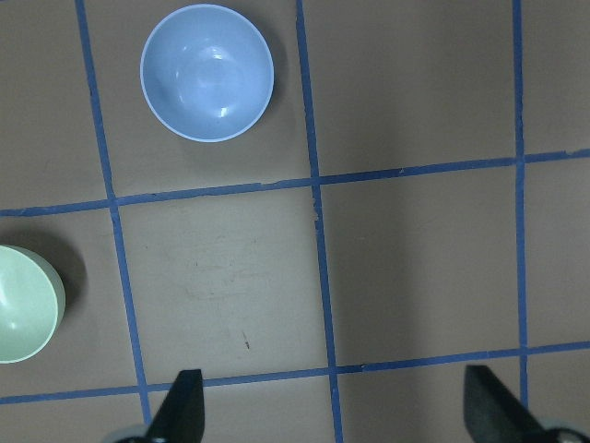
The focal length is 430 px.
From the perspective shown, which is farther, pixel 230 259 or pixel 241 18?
pixel 230 259

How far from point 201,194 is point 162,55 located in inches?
6.12

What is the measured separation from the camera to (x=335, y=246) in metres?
0.518

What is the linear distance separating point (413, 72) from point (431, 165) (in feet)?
0.356

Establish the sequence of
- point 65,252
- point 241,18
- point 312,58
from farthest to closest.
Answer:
1. point 65,252
2. point 312,58
3. point 241,18

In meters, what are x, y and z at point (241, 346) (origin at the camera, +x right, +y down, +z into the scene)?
(-0.069, 0.154, 0.536)

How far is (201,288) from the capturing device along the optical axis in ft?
1.722

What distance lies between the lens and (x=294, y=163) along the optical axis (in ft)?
1.649

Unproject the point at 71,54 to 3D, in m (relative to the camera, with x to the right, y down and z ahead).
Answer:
(-0.256, -0.191, 0.484)

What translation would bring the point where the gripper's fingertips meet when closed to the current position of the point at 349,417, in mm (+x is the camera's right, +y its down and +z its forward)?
(55, 193, 390)

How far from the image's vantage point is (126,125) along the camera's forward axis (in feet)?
1.626

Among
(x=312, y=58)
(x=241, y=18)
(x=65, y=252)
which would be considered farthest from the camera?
(x=65, y=252)

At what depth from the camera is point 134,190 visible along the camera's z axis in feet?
1.663

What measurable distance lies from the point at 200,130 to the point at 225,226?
11.8 cm

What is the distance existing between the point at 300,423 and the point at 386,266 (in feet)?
0.763

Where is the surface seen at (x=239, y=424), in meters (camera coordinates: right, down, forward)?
(-0.075, 0.259, 0.551)

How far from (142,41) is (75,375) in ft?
1.364

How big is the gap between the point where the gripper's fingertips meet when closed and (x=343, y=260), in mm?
363

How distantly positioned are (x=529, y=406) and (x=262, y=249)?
0.399 meters

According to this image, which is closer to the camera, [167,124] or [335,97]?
[167,124]

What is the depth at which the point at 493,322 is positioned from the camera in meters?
0.532

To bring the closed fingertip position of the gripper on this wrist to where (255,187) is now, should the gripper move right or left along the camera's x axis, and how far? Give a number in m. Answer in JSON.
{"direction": "left", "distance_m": 0.062}

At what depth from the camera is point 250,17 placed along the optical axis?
0.478m

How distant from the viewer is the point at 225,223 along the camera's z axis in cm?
51.3

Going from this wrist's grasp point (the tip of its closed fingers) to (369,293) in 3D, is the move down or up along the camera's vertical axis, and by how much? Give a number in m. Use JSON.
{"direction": "down", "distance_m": 0.028}

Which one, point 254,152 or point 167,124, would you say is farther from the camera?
point 254,152

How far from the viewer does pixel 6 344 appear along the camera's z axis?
0.499 m
